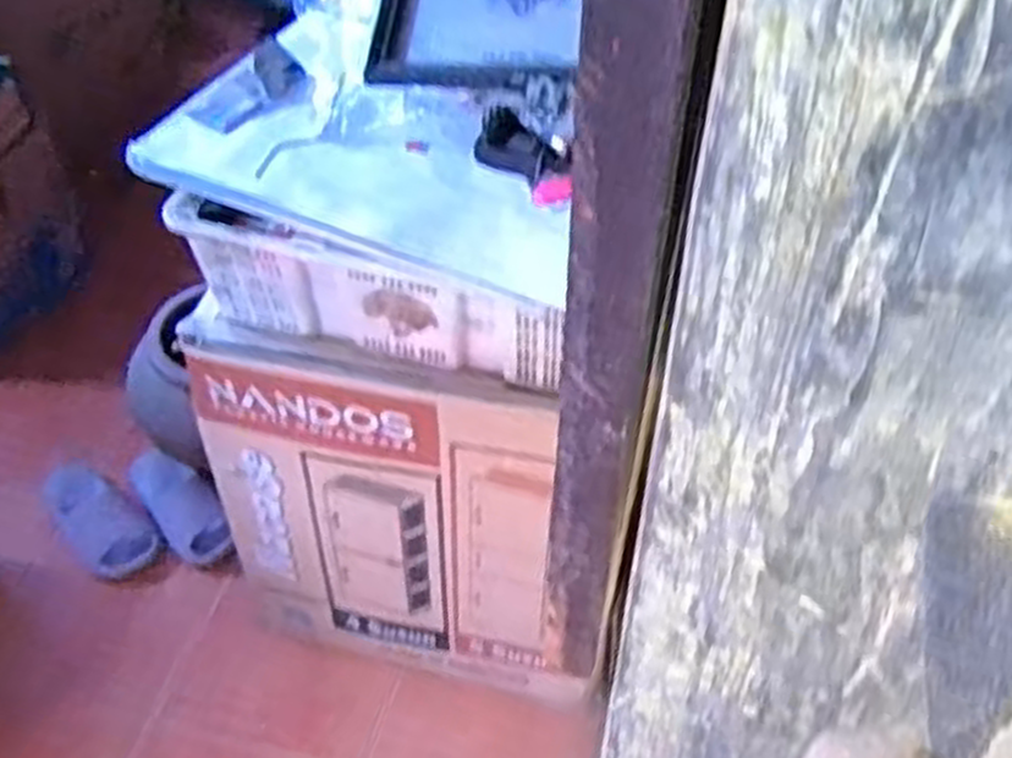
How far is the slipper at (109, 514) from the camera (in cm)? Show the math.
Edges: (49, 473), (144, 569)
Physical size parallel to the image plane ≈ 20.4 cm
Apparent size = sqrt((144 - 49)^2 + (569 - 473)^2) = 135 px
Focal length ≈ 970 px
Distance = focal length * physical size / apparent size = 970 * 20.4 / 135 = 146.6 cm
